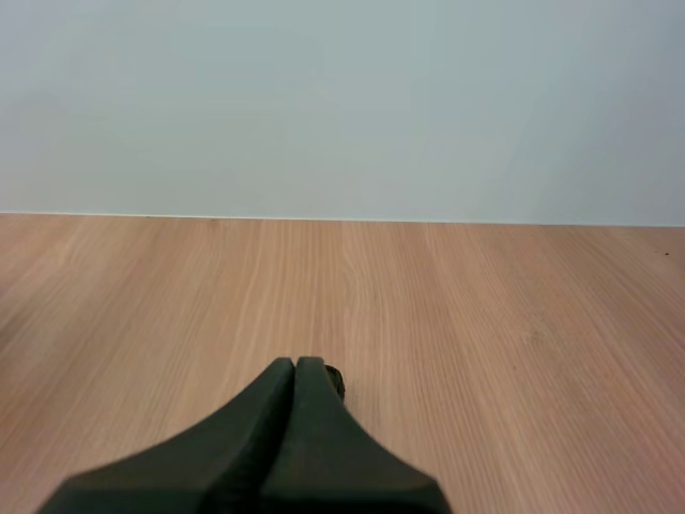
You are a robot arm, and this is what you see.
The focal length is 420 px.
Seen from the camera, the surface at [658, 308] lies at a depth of 34.2 centimetres.
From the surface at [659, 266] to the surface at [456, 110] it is 24.5 centimetres.
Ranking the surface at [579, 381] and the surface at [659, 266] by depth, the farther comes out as the surface at [659, 266].
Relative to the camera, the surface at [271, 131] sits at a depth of 38.0 centimetres.
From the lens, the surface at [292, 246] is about 39.4 centimetres away.
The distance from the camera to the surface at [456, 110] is 37.4 centimetres.
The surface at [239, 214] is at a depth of 43.0 centimetres.
